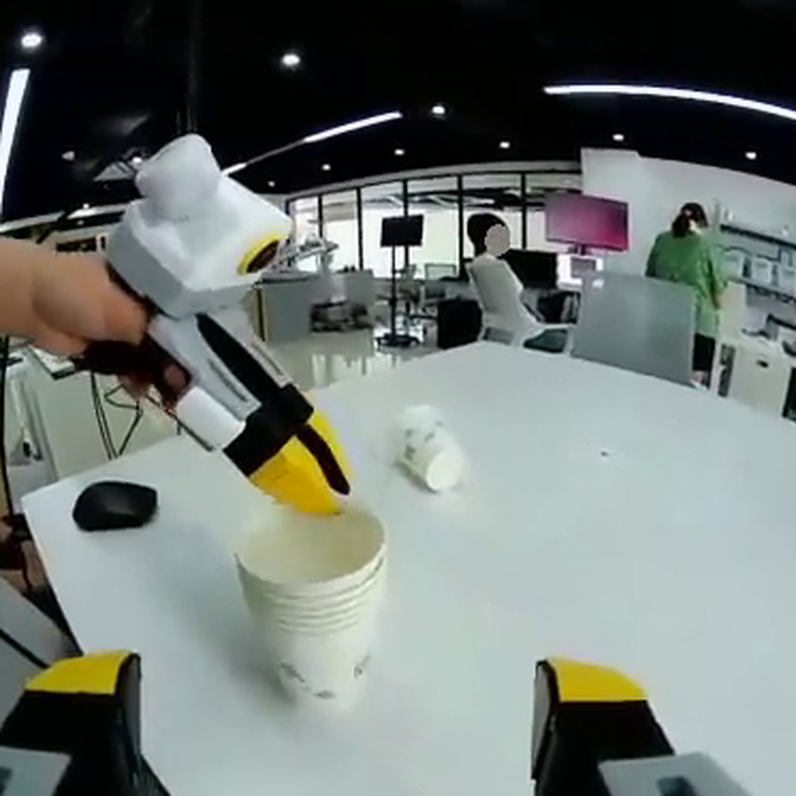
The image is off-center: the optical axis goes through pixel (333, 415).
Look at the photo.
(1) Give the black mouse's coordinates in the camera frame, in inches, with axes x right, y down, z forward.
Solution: (-9.2, 2.4, 16.8)
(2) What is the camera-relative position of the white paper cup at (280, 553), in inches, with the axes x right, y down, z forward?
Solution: (-1.0, 2.1, 8.5)
